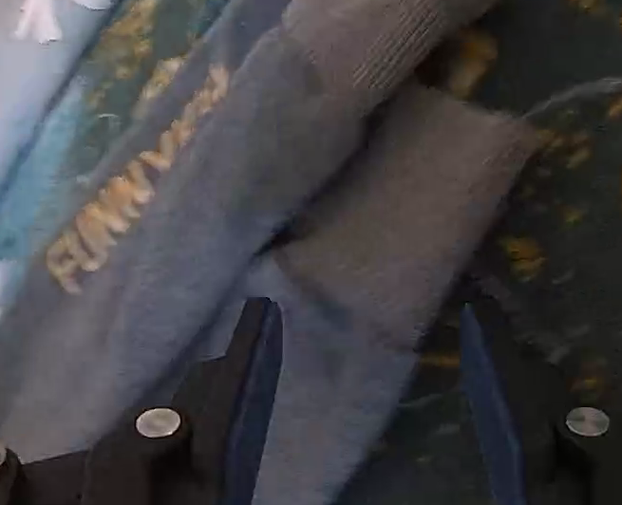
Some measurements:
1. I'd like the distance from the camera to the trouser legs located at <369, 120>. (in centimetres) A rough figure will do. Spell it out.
Fourteen centimetres.
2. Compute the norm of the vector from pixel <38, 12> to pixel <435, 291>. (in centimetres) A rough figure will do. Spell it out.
Fifty-one centimetres.
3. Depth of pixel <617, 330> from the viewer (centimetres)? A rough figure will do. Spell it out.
Ten centimetres.
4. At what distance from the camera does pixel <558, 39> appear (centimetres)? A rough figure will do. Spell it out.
Thirteen centimetres.
